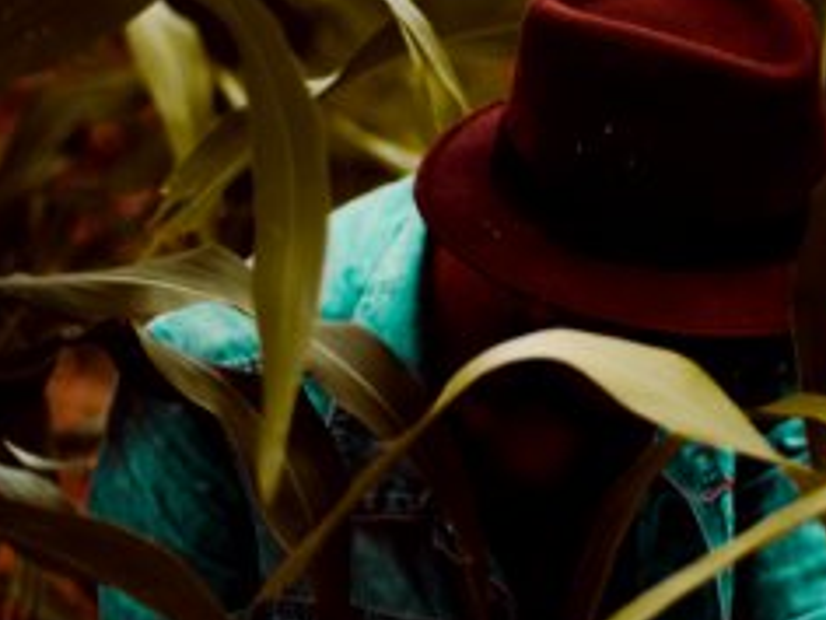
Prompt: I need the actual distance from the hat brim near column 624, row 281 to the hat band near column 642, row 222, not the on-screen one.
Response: 0.04 meters.

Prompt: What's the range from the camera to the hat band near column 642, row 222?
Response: 1.92 meters.

